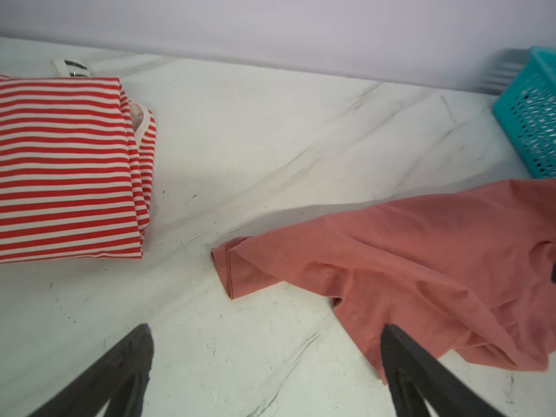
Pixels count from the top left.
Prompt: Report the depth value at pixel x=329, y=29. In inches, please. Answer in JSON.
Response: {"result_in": 15}

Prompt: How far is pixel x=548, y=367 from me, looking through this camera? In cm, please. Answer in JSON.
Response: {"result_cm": 31}

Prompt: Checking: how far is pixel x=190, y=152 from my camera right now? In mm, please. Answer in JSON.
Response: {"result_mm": 298}

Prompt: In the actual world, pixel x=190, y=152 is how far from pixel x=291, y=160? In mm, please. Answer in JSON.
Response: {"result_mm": 136}

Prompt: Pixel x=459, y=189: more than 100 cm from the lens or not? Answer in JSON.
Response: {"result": false}

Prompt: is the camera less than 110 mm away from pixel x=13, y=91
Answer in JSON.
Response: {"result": false}

